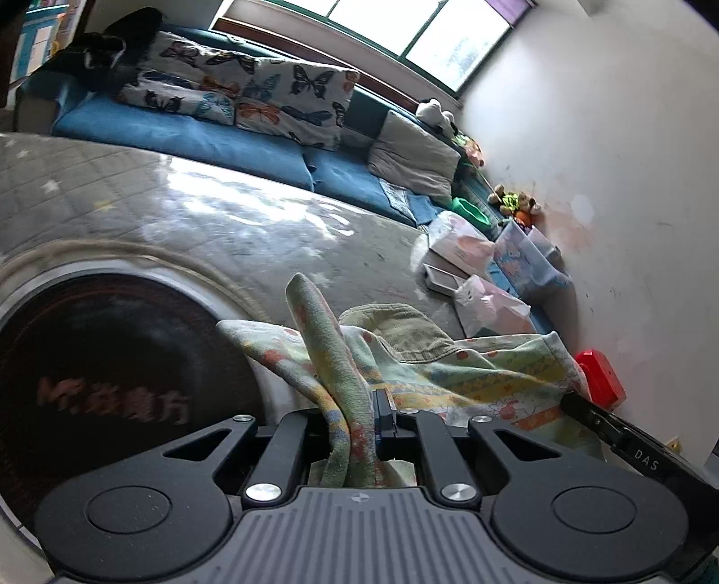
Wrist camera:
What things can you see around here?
I can see a patterned cloth, a grey table with a dark round inset, a blue sofa, cushions, soft toys, plastic packets, bins, a red object and a window.
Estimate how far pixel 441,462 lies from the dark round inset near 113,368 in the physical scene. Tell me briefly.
Going straight from the dark round inset near 113,368 to pixel 441,462 covers 23 centimetres.
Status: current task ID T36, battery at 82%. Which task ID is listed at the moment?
The current task ID is T36.
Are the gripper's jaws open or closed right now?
They are closed on a fold of the patterned cloth.
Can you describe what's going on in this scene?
A black gripper is holding a bunched-up piece of patterned, light-coloured cloth over a grey table with a dark round inset. Behind the table is a blue sofa with butterfly-print cushions under a window. Plastic packets, bins and soft toys are gathered over on the right.
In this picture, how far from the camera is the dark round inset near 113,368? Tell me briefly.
Along the camera's viewing axis, the dark round inset near 113,368 is 19 centimetres out.
